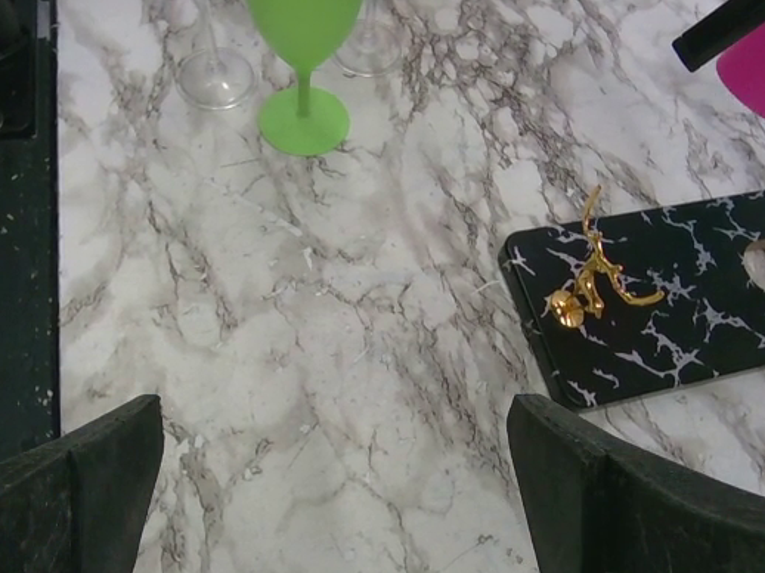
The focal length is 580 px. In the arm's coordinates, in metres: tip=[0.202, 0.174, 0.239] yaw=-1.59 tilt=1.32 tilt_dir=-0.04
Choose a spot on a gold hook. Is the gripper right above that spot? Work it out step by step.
Gold hook: at (564, 304)
Where the gripper would land: (314, 522)
Gap right in the picture ~ 0.171 m
Gap up in the picture ~ 0.141 m
Picture right, in the arm's axes = (cos(yaw), sin(yaw)) = (cos(-1.59), sin(-1.59)) = (-0.019, -1.000)
Picture up, in the arm's axes = (-sin(yaw), cos(yaw)) = (1.000, -0.019)
Move = gap right * picture right + gap up * picture up = 0.171 * (-0.019, -1.000) + 0.141 * (1.000, -0.019) = (0.138, -0.174) m
Goal = tip + move = (0.202, 0.174) + (0.138, -0.174) = (0.340, 0.000) m
Length of the move = sqrt(0.138**2 + (-0.174)**2) = 0.222 m
Lined up (within 0.02 m)? 0.222 >= 0.02, so no
